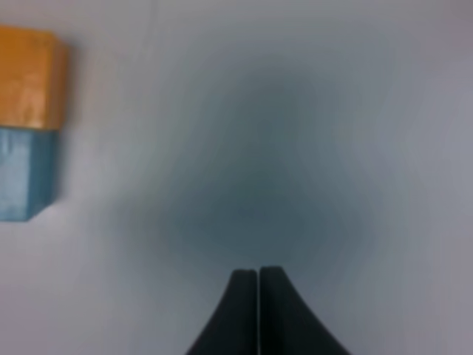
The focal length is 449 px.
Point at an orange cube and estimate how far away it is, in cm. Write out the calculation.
Pixel: (28, 77)
Opposite edges: (30, 128), (34, 31)
Apparent size = sqrt((34 - 30)^2 + (128 - 31)^2) = 97 px
Actual size: about 4.0 cm
Depth = focal length * actual size / apparent size = 449 * 4.0 / 97 = 18.5 cm
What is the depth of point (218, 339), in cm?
8.3
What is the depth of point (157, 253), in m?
0.24
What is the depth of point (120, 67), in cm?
23.0
